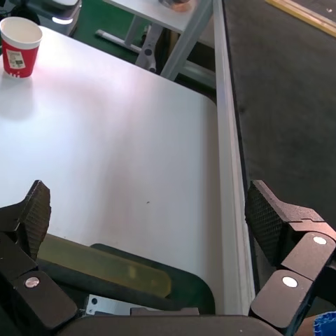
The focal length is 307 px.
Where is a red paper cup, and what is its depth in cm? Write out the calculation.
Position in the image: (19, 42)
Edge pixels: (1, 47), (38, 47)
Size in the image = 38 - 1 = 37 px
Physical size ≈ 7.7 cm
Distance = focal length · physical size / size in the image = 307 · 7.7 / 37 = 63.9 cm
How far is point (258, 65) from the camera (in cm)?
61.6
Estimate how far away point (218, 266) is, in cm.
55.9
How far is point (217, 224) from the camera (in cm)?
62.4
